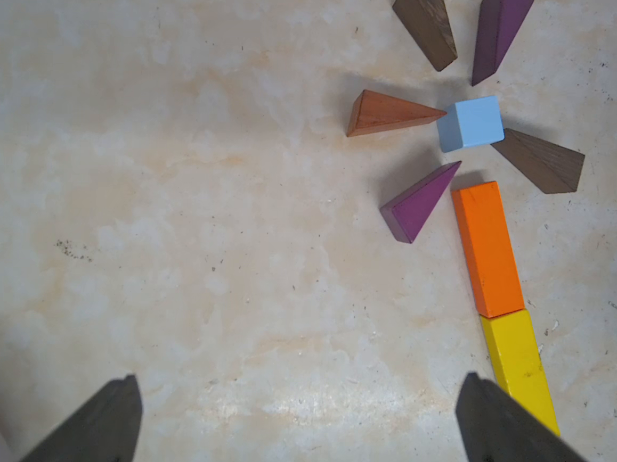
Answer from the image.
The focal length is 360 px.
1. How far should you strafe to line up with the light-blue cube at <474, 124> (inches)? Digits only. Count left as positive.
-4.9
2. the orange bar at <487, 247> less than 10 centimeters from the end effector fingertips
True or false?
False.
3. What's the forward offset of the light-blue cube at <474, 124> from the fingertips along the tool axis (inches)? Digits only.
6.7
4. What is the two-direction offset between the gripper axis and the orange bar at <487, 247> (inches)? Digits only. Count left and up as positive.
[-5.5, -2.4]
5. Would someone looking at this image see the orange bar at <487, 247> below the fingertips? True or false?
False.
